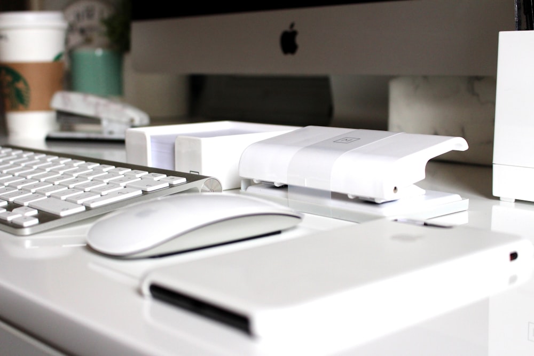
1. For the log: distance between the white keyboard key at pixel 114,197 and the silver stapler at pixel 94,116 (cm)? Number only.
41.3
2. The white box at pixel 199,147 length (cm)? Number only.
10.9
